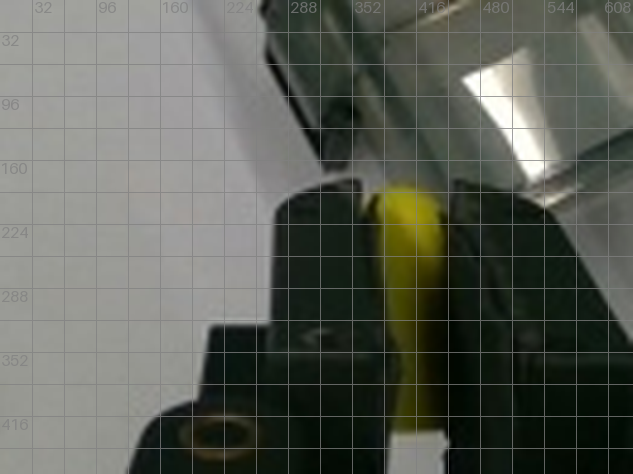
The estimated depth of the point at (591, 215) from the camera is 19.7 cm.
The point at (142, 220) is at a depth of 19.8 cm.
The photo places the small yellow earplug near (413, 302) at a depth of 9.0 cm.
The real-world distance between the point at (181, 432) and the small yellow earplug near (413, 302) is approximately 2.8 cm.
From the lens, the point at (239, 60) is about 20.6 cm away.
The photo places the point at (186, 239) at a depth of 19.7 cm.
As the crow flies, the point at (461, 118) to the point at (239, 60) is 4.5 cm.
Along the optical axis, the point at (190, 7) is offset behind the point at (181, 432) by 14.0 cm.
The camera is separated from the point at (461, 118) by 20.1 cm.
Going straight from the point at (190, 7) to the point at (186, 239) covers 4.8 cm.
